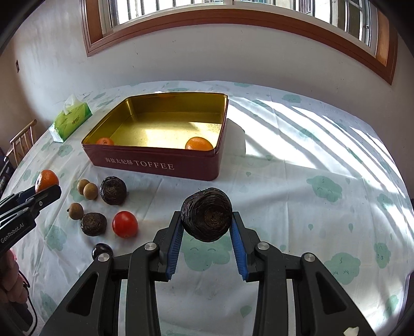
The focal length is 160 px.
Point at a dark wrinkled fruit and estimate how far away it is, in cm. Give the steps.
Position in the image: (206, 214)
Opposite edges: (198, 191), (216, 240)
Size in the image = sqrt((216 - 198)^2 + (240 - 191)^2) = 52 px
Actual size ≈ 3.7 cm
Distance = focal length * actual size / size in the image = 160 * 3.7 / 52 = 11.4 cm
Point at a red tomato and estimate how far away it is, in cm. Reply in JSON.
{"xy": [125, 223], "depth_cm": 14.8}
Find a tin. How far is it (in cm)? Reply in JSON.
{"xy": [155, 163], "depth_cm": 20.1}
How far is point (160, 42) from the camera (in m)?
0.471
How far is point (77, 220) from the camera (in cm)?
17.2
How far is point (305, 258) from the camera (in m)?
0.063
